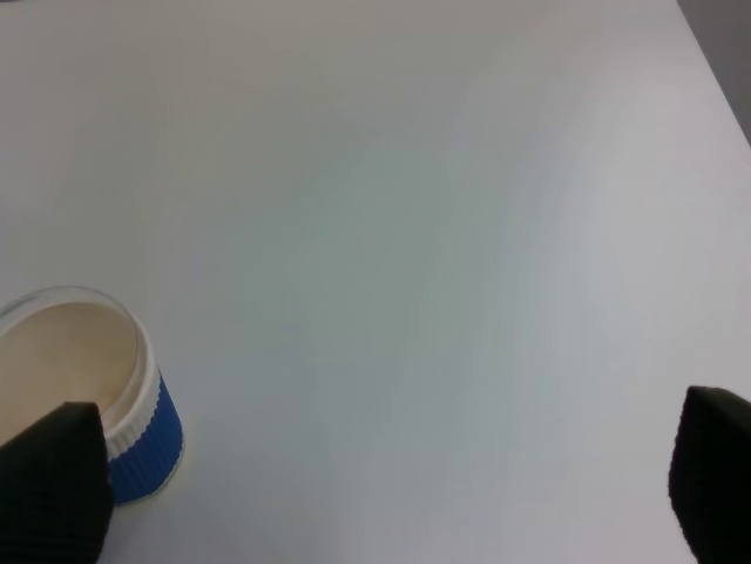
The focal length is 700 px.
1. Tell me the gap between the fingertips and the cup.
0.219 m.
